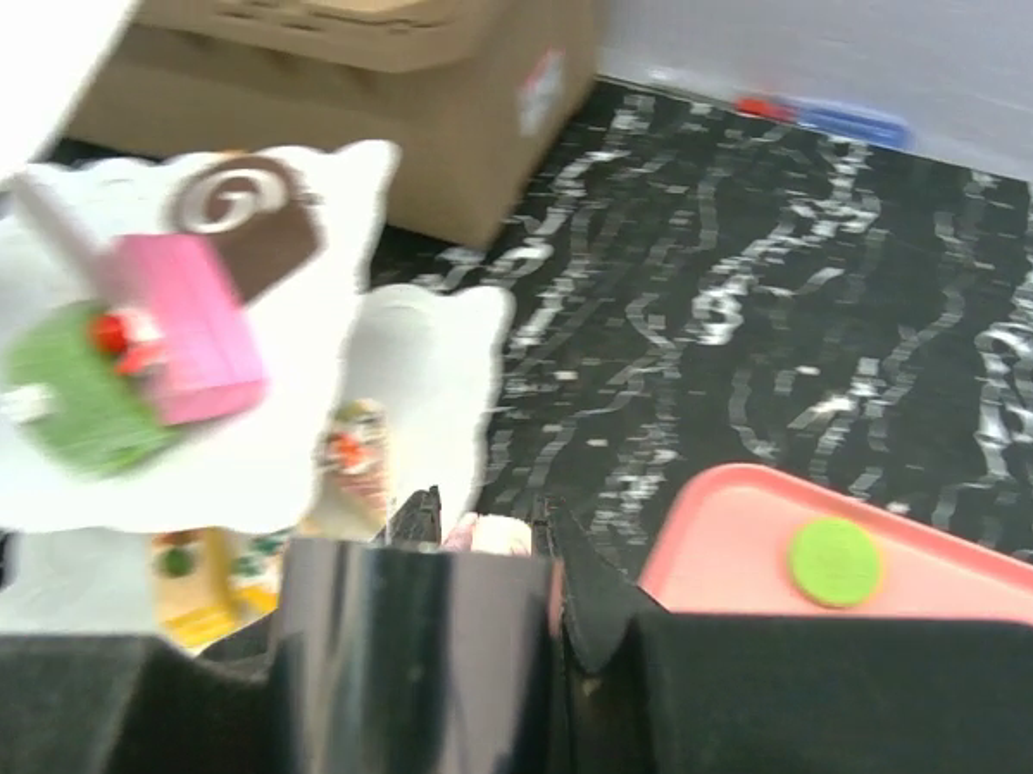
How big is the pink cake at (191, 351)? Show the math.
Physical span ≈ 7.0 cm
Edges: (151, 235), (214, 417)
Apparent span = √((214 − 151)² + (417 − 235)²) = 193 px
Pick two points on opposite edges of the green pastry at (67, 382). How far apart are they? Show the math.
Physical span ≈ 5.6 cm
Edges: (35, 327), (120, 470)
Apparent span = √((120 − 35)² + (470 − 327)²) = 166 px
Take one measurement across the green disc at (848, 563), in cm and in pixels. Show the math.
Physical span ≈ 4.2 cm
Edges: (788, 563), (882, 563)
Apparent span = 882 − 788 = 94 px
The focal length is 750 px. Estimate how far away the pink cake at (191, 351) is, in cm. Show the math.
Distance = focal length × physical span / apparent span = 750 × 7.0 / 193 = 27.2 cm
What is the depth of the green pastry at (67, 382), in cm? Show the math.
Distance = focal length × physical span / apparent span = 750 × 5.6 / 166 = 25.3 cm
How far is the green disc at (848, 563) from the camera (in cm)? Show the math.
Distance = focal length × physical span / apparent span = 750 × 4.2 / 94 = 33.5 cm
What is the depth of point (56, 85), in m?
0.180
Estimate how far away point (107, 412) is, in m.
0.252
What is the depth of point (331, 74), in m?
0.397
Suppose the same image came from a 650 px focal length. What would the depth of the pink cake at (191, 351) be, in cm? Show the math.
Distance = focal length × physical span / apparent span = 650 × 7.0 / 193 = 23.6 cm
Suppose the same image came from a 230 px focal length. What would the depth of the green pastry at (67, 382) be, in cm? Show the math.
Distance = focal length × physical span / apparent span = 230 × 5.6 / 166 = 7.8 cm
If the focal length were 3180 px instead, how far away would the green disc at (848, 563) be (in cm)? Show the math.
Distance = focal length × physical span / apparent span = 3180 × 4.2 / 94 = 142.1 cm
